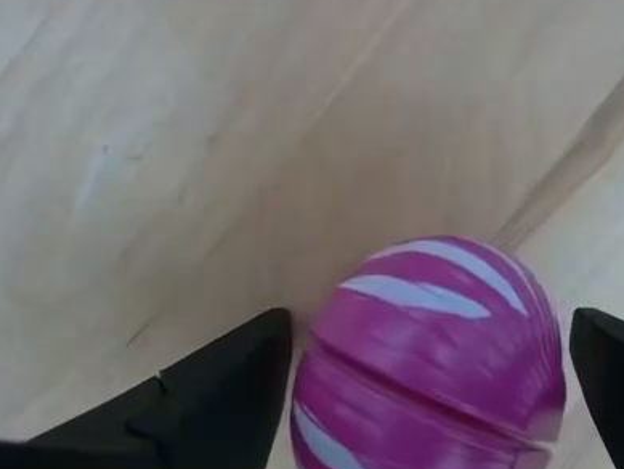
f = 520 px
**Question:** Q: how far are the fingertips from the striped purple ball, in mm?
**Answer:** 33mm.

